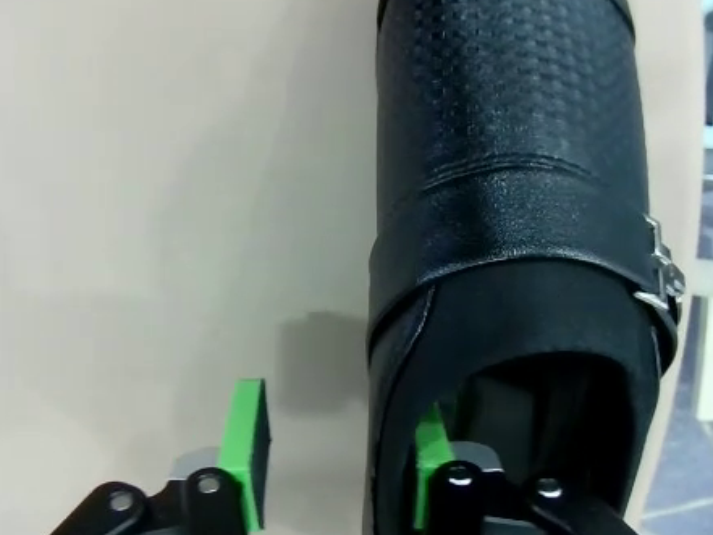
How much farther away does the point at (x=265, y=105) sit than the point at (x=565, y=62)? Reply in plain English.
By about 5.9 cm.
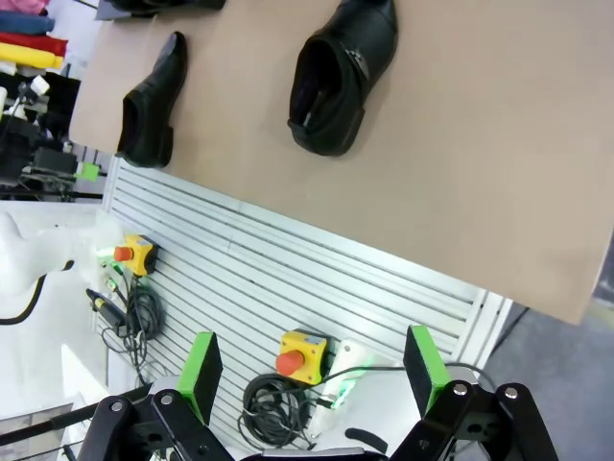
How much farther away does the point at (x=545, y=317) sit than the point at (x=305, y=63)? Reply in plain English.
By about 63.8 cm.
